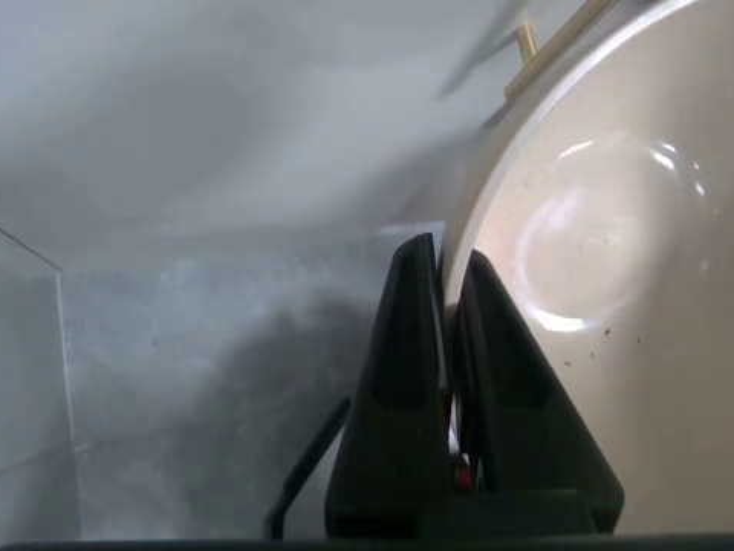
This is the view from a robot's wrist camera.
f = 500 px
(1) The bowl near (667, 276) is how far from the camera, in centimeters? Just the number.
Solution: 18.8
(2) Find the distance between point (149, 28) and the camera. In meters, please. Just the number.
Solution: 0.216
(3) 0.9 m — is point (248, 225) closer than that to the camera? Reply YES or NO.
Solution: YES.
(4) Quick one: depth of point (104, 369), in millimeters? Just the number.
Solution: 712
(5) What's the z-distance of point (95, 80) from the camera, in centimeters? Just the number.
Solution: 24.2
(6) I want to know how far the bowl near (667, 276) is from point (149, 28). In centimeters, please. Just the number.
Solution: 23.6
